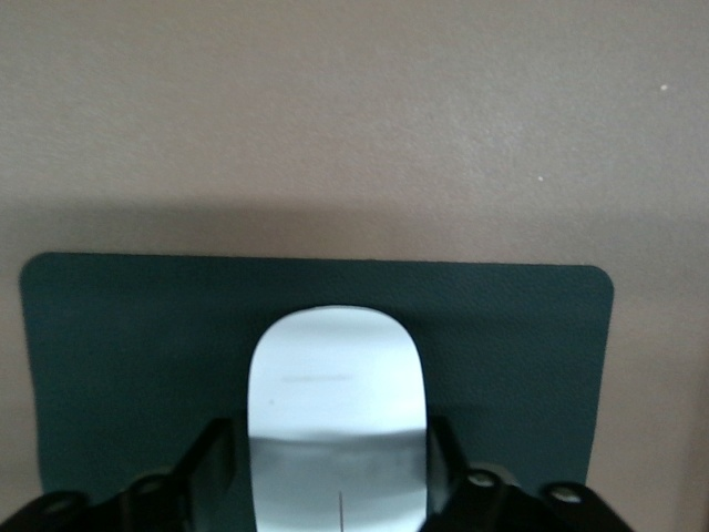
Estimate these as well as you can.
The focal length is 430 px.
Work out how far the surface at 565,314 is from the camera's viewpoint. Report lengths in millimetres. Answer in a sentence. The depth of the surface at 565,314 is 154 millimetres.
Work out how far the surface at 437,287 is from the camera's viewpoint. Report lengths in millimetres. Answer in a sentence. The depth of the surface at 437,287 is 150 millimetres.
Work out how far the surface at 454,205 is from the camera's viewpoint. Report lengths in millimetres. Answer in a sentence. The depth of the surface at 454,205 is 146 millimetres.
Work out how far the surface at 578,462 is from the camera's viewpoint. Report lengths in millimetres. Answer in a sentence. The depth of the surface at 578,462 is 166 millimetres.
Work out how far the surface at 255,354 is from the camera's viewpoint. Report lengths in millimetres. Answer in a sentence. The depth of the surface at 255,354 is 140 millimetres.
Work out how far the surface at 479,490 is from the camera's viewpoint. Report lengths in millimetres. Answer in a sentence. The depth of the surface at 479,490 is 106 millimetres.
